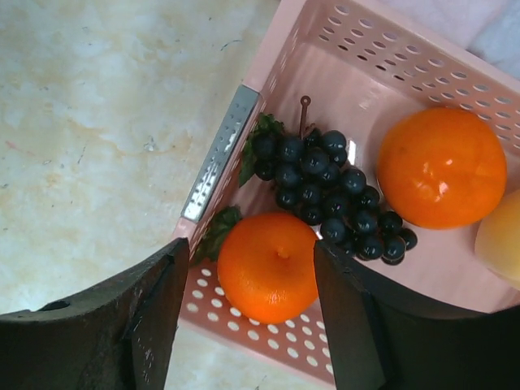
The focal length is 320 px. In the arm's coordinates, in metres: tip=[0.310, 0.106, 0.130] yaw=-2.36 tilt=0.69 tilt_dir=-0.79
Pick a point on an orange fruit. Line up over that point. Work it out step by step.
Orange fruit: at (443, 170)
Where the gripper would land: (254, 197)
Error right in the image: about 0.121 m
Error up in the image: about 0.028 m
Image right, in the arm's axes = (cos(yaw), sin(yaw)) = (cos(-2.36), sin(-2.36)) = (-0.710, -0.704)
Image up, in the arm's axes = (-sin(yaw), cos(yaw)) = (0.704, -0.710)
Move = error right * image right + error up * image up = 0.121 * (-0.710, -0.704) + 0.028 * (0.704, -0.710) = (-0.066, -0.105) m
New position = tip + move = (0.310, 0.106) + (-0.066, -0.105) = (0.244, 0.001) m
Length of the move = sqrt((-0.066)^2 + (-0.105)^2) = 0.124 m
Lined up before moving (within 0.02 m)? 0.124 >= 0.02, so no
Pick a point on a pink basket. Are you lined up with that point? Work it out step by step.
Pink basket: at (370, 68)
Where the gripper would land: (254, 197)
Error right in the image: about 0.083 m
Error up in the image: about 0.098 m
Image right, in the arm's axes = (cos(yaw), sin(yaw)) = (cos(-2.36), sin(-2.36)) = (-0.710, -0.704)
Image up, in the arm's axes = (-sin(yaw), cos(yaw)) = (0.704, -0.710)
Move = error right * image right + error up * image up = 0.083 * (-0.710, -0.704) + 0.098 * (0.704, -0.710) = (0.010, -0.128) m
New position = tip + move = (0.310, 0.106) + (0.010, -0.128) = (0.320, -0.022) m
Length of the move = sqrt(0.010^2 + (-0.128)^2) = 0.128 m
Lined up (within 0.02 m)? 0.128 >= 0.02, so no
